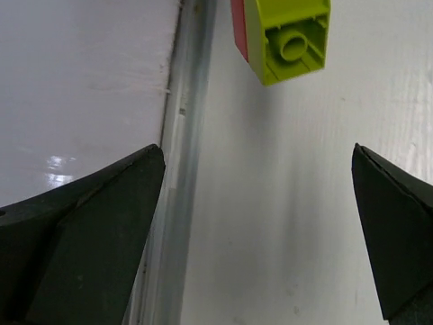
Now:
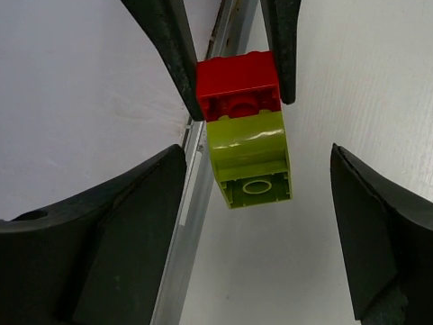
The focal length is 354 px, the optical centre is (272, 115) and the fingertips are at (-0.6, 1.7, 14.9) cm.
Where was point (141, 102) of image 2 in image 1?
[116, 72]
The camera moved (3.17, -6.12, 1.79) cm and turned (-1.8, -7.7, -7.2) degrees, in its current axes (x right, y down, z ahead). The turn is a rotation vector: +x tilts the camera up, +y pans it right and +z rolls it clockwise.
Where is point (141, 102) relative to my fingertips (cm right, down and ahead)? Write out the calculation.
Match in image 1: (116, 72)
Lens distortion: small
Without the rotation = (116, 72) rotated by (1.8, 7.7, 7.2) degrees = (176, 47)
Shift in y = 47 - 102 = -55 px
Pixels from centre = 47 - 115 = -68 px
Depth = (focal length * move down - pixels from centre * move ahead) / shift = (354 * (-6.12) - (-68) * 1.79) / (-55) = (-2166.48 - (-121.72)) / (-55) = -2044.76 / (-55) = 37.2 cm
Right of the camera = (x - centre x) * depth / focal length = (141 - 272) * 37.2 / 354 = -13.8 cm
Down from the camera = (y - centre y) * depth / focal length = (102 - 115) * 37.2 / 354 = -1.4 cm
Offset = (right, down, depth) - fingertips = (-13.8, -1.4, 37.2) - (-0.6, 1.7, 14.9) = (-13.2, -3.1, 22.3) cm
Between the fingers? no
